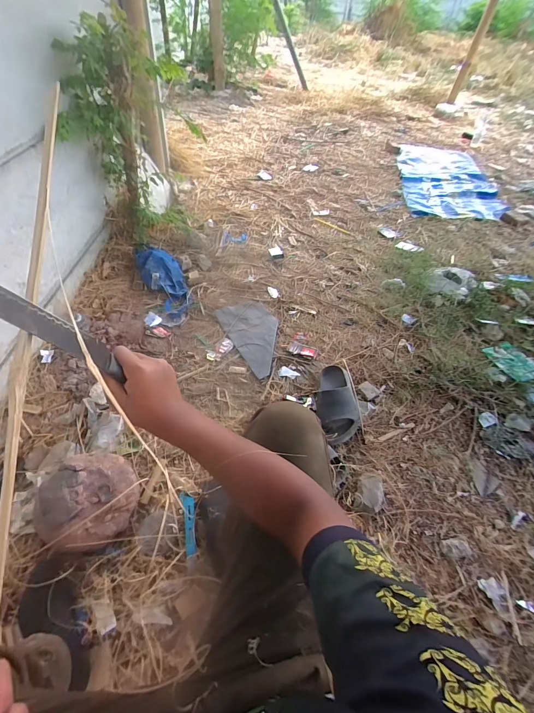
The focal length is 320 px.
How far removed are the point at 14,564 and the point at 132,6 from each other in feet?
7.110

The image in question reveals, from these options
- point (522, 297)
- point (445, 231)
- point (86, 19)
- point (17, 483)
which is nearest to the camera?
point (17, 483)

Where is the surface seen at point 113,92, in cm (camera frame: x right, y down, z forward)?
(-55.4, -94.9, 116.0)

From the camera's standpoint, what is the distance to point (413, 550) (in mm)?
732

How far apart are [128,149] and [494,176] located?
209.5cm

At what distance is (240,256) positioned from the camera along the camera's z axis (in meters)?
1.569

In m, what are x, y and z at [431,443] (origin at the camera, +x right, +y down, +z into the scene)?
(0.459, 0.243, 0.897)

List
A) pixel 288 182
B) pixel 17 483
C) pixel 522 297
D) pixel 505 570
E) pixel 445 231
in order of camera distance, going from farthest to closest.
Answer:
pixel 288 182, pixel 445 231, pixel 522 297, pixel 17 483, pixel 505 570

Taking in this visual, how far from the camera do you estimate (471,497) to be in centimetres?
79.3

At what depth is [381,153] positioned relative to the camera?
7.273 feet

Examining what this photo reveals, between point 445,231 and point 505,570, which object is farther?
point 445,231

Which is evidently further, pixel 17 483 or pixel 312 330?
pixel 312 330

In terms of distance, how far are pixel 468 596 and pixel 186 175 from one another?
2.323m

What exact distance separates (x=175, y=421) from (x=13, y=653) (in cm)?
49.0

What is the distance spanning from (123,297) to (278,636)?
1302mm

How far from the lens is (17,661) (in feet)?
1.670

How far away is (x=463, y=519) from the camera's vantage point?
75.9cm

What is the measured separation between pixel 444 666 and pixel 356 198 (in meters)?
2.079

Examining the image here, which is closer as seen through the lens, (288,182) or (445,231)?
(445,231)

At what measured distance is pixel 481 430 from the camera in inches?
35.71

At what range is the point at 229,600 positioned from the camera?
413 mm

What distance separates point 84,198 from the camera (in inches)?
52.60

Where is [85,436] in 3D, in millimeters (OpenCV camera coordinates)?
(-529, 234, 942)
